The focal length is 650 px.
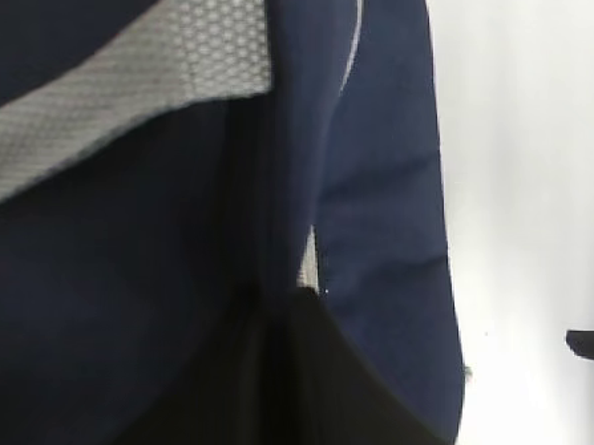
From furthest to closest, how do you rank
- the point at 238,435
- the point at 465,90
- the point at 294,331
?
the point at 465,90, the point at 294,331, the point at 238,435

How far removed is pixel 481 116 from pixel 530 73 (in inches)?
2.17

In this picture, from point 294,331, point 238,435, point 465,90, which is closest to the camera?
point 238,435

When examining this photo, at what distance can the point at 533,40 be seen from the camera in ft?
1.59

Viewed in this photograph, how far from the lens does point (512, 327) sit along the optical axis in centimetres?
51.2

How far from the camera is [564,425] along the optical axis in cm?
54.9

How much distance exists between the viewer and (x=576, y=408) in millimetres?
554

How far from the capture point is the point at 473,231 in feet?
1.58

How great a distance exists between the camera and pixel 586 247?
54.1 cm

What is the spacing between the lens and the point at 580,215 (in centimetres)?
53.4

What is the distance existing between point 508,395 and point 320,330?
460 mm

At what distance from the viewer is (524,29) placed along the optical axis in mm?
479

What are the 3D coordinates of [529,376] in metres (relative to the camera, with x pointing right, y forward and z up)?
(0.178, 0.525, -0.118)

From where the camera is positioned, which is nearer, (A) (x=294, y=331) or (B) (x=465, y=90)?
(A) (x=294, y=331)

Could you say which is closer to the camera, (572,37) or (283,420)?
(283,420)

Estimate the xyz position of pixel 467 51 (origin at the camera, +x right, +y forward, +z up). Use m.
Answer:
(0.119, 0.459, 0.120)

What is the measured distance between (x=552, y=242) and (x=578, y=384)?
122 millimetres

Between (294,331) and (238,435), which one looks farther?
(294,331)

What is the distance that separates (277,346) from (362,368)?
0.74 inches

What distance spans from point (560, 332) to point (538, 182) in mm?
122

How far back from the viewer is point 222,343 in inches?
3.74

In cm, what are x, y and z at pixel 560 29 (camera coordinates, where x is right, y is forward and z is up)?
(19.6, 49.5, 14.5)

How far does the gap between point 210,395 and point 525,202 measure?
0.46 meters
